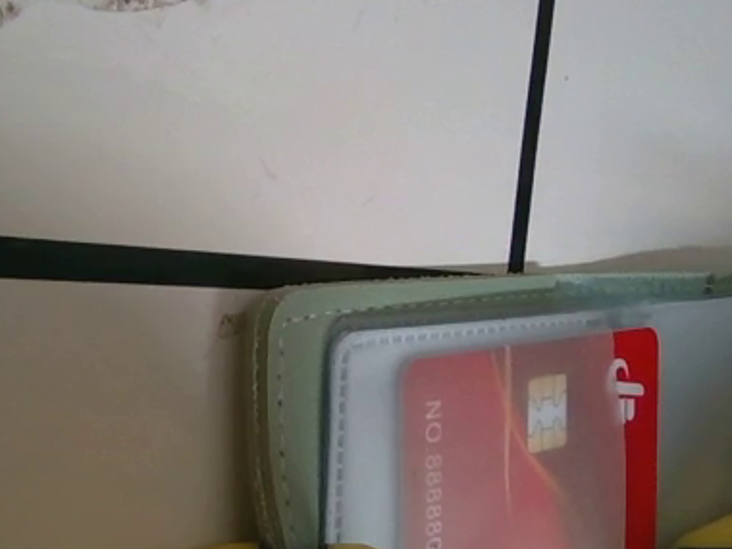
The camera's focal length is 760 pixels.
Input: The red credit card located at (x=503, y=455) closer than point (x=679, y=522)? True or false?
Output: true
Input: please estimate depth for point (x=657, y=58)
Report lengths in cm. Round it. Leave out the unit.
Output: 14
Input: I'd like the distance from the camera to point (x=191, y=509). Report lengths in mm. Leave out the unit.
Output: 85
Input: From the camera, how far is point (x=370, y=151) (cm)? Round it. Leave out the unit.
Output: 10
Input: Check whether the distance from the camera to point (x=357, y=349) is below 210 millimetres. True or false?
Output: true
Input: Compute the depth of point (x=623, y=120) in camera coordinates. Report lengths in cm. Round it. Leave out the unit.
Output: 14
